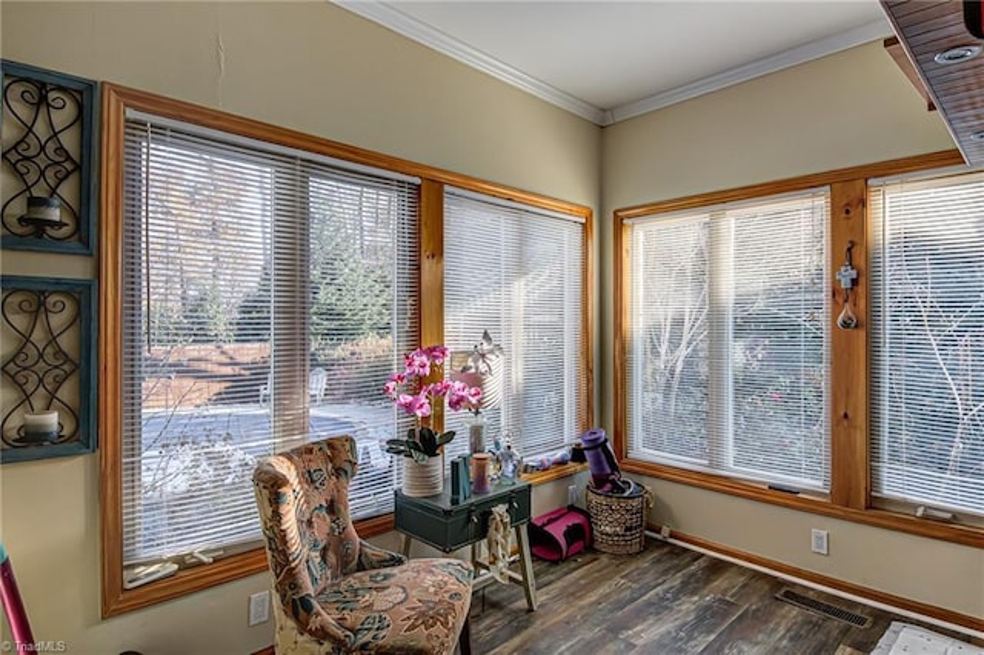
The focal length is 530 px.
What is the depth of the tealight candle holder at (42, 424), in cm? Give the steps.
Opposite edges: (21, 426), (60, 426)
True size ≈ 12.6 cm
Size in the image = 60 − 21 = 39 px
Distance from the camera = focal length × true size ÷ size in the image = 530 × 12.6 ÷ 39 = 171.2 cm
